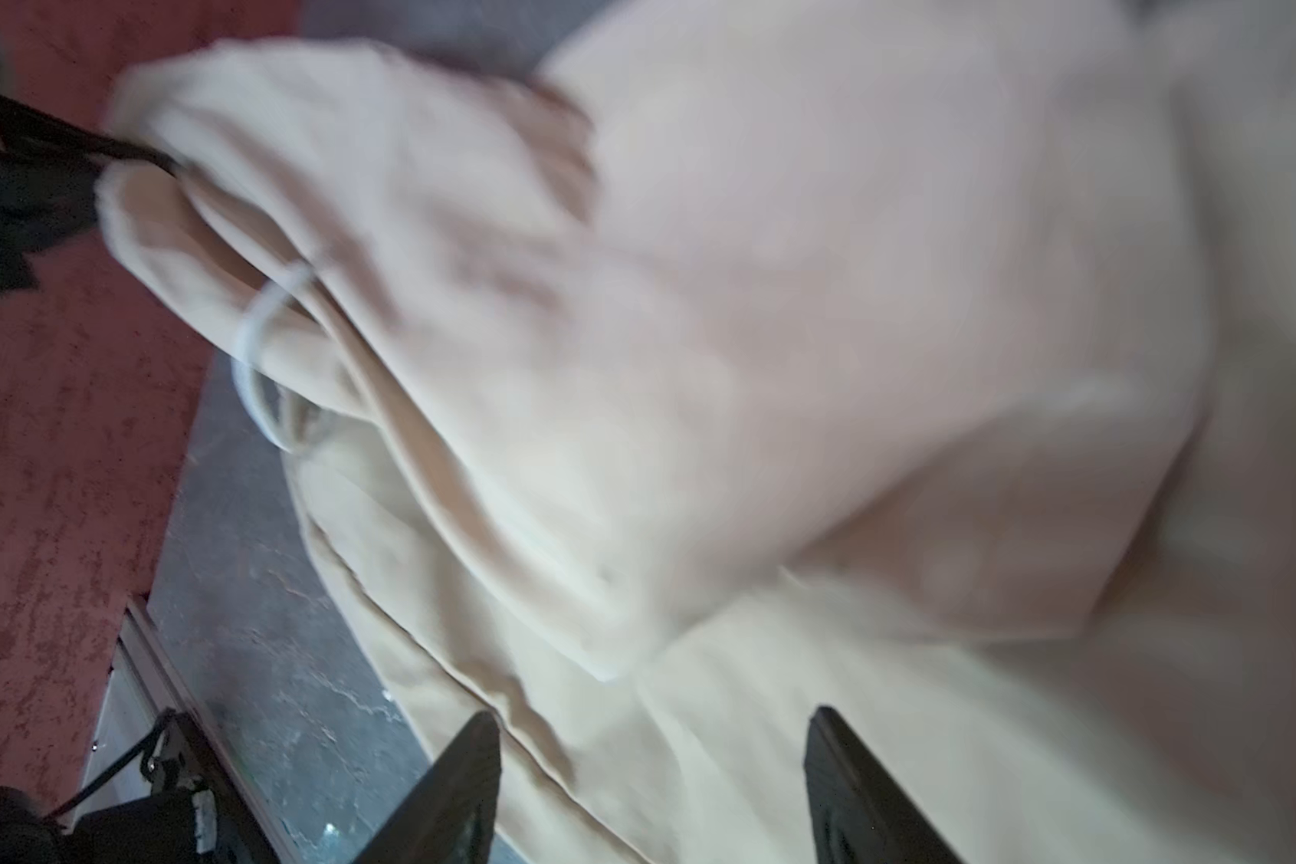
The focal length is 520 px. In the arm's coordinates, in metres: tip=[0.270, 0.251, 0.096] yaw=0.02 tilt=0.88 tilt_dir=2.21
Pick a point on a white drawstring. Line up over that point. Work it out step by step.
White drawstring: at (278, 292)
Going straight down, the gripper lands at: (800, 664)
Gap right in the image ≈ -0.176 m
Gap up in the image ≈ 0.134 m
Image right, in the arm's axes = (cos(yaw), sin(yaw)) = (cos(0.02), sin(0.02)) = (1.000, 0.020)
Image up, in the arm's axes = (-sin(yaw), cos(yaw)) = (-0.020, 1.000)
Move = gap right · image right + gap up · image up = -0.176 · (1.000, 0.020) + 0.134 · (-0.020, 1.000) = (-0.179, 0.130) m
Goal = tip + move = (0.270, 0.251) + (-0.179, 0.130) = (0.091, 0.381) m
Length of the move = √((-0.179)² + 0.130²) = 0.221 m
Lined up before moving (within 0.02 m)? 0.221 ≥ 0.02, so no
